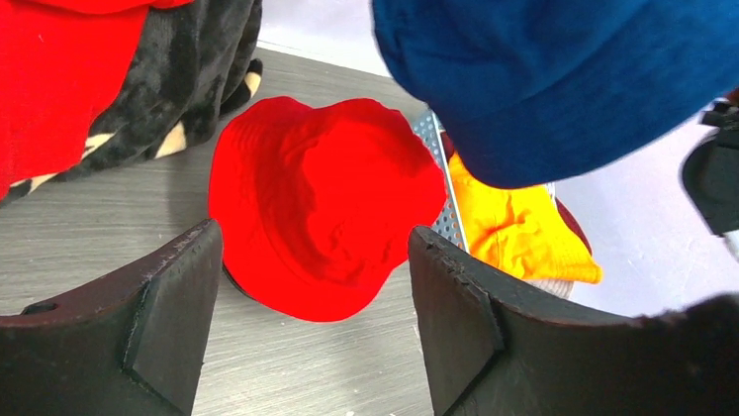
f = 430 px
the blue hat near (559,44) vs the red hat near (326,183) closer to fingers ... blue hat
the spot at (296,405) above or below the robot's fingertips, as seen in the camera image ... below
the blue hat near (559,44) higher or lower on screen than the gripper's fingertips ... higher
